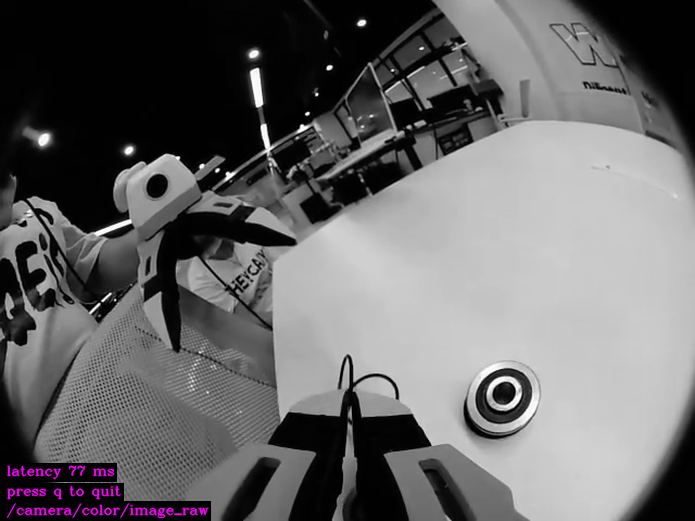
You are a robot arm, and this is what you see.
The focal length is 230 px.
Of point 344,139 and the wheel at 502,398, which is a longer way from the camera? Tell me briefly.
Point 344,139 is further away.

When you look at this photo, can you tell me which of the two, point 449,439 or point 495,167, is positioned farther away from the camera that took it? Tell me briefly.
It's point 495,167.

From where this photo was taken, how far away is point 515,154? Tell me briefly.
Depth: 34.8 cm.

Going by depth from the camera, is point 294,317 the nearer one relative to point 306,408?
No.

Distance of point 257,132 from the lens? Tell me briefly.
Looks like 348.4 cm.

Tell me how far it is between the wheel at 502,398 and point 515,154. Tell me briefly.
That's roughly 50.3 cm.

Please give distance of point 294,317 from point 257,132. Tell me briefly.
My estimate is 455.5 cm.

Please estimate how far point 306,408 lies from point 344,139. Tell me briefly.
Around 520.0 cm.

